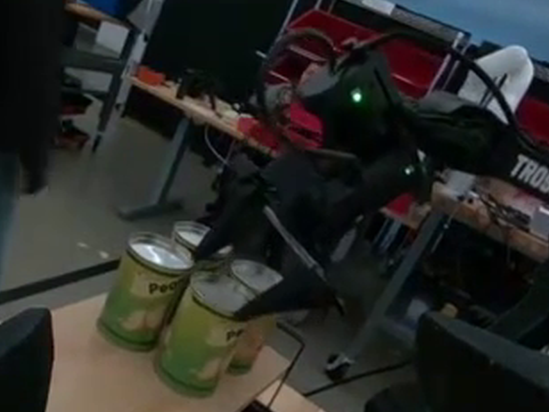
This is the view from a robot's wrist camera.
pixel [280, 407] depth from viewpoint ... 82.5 centimetres
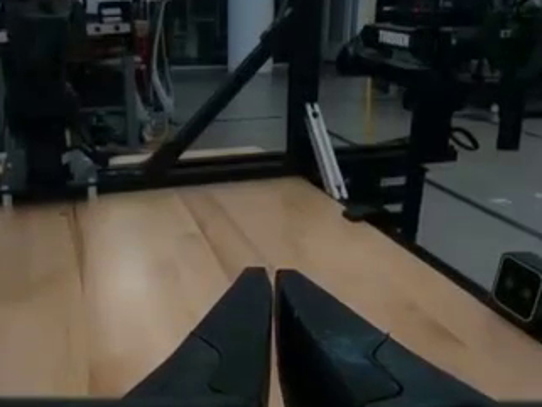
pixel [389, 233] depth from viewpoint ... 63.5 centimetres
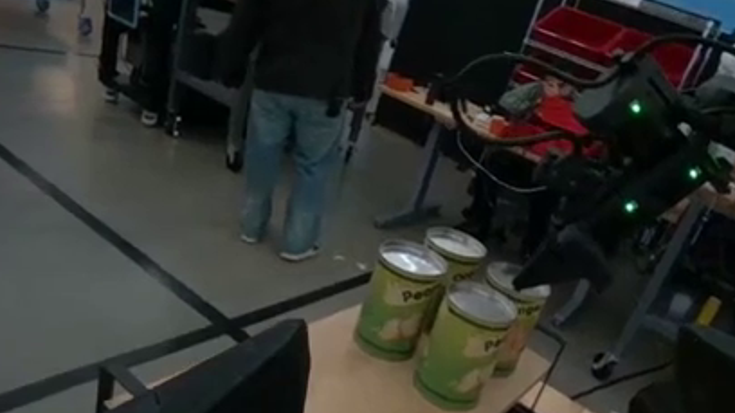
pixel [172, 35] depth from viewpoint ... 408.1 centimetres
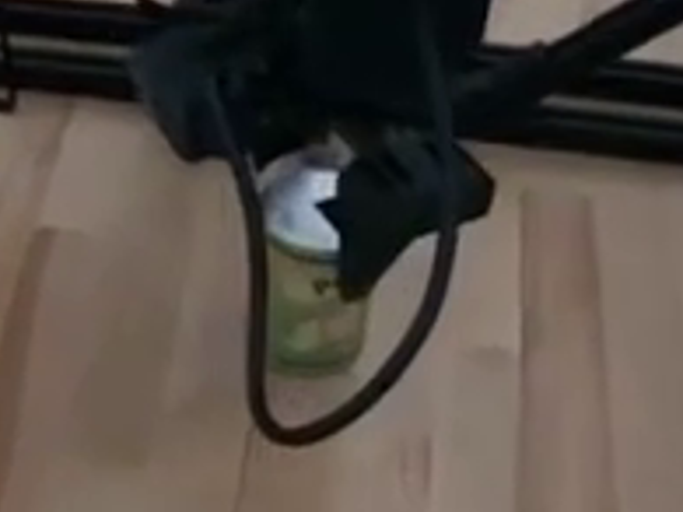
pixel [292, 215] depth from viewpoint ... 51.6 centimetres
